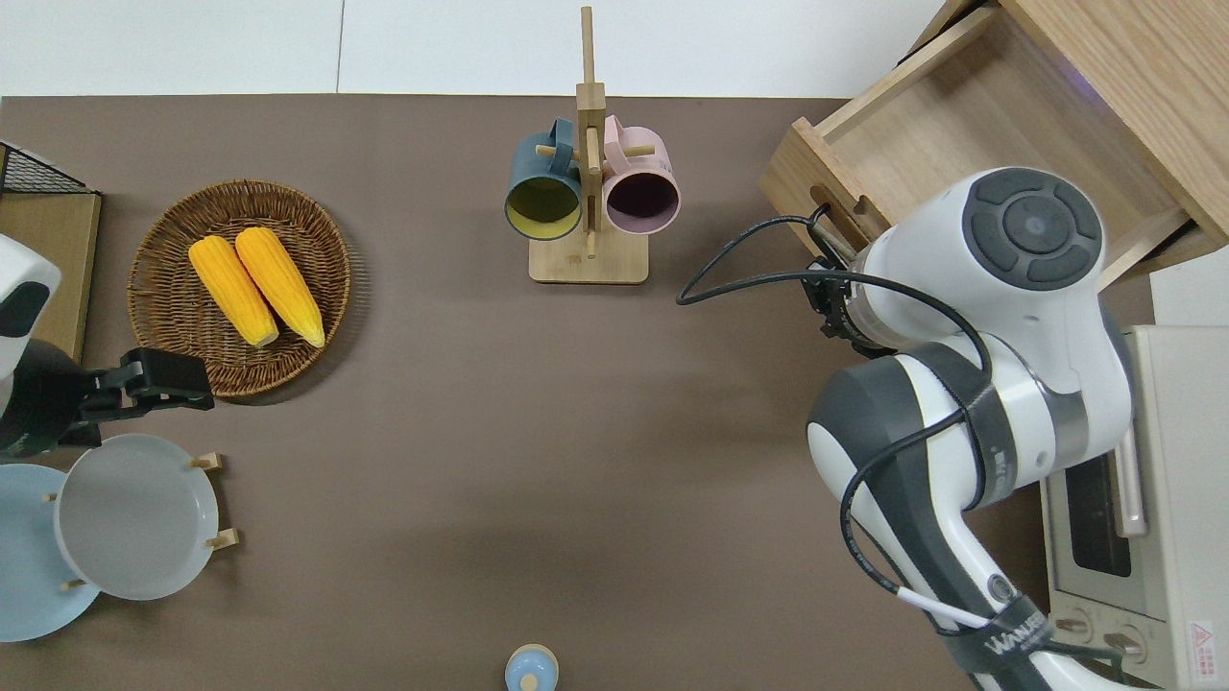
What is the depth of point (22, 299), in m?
0.343
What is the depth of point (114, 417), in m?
0.446
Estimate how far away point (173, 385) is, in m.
0.443
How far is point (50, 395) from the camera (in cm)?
38.3
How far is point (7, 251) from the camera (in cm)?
34.4
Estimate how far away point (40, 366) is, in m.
0.382
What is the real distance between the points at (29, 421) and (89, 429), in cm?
15.8
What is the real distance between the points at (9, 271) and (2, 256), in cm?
1.0
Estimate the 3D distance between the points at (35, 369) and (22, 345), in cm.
3.1
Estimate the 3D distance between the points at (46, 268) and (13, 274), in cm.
1.3
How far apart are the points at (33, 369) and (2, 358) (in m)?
0.036
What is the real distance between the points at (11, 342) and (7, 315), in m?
0.015
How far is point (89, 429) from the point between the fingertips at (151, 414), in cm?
4.3
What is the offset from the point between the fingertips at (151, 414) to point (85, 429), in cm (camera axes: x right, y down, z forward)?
-4.0, 1.0, -1.3
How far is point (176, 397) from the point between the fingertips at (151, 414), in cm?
7.2
